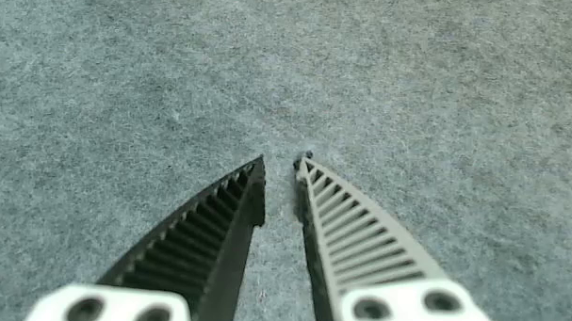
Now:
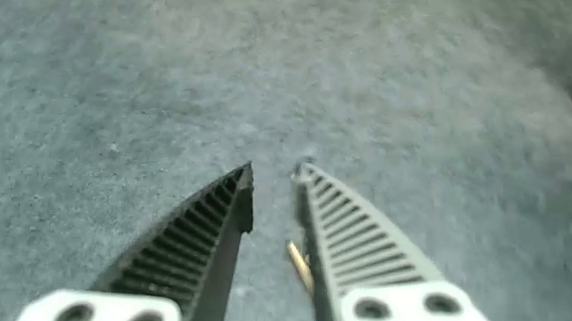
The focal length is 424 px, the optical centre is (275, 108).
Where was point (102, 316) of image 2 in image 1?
on the gripper
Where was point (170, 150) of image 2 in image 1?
[214, 144]
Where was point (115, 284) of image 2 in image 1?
on the gripper
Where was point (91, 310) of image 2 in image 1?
on the gripper
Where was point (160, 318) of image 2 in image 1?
on the gripper
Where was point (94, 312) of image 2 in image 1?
on the gripper
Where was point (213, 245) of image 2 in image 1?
on the gripper
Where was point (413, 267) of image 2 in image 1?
on the gripper
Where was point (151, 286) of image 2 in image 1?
on the gripper
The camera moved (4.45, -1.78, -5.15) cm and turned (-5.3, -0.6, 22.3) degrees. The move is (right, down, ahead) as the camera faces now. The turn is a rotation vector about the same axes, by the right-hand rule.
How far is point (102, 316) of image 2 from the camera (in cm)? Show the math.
Match in image 1: it moves with the camera, so can't triangulate
Depth ≈ 7.1 cm
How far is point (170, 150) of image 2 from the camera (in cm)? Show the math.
Match in image 1: (214, 144)
Lens distortion: small
With the camera's turn undone = (214, 144) rotated by (5.3, 0.6, -22.3) degrees = (229, 125)
Shift in x = 229 − 170 = 59 px
Pixels from centre = 229 − 275 = -46 px
Depth = (focal length × move right − pixels from centre × move ahead) / shift = (424 × 4.45 − (-46) × (-5.15)) / 59 = (1886.8 − 236.9) / 59 = 1649.9 / 59 = 28.0 cm
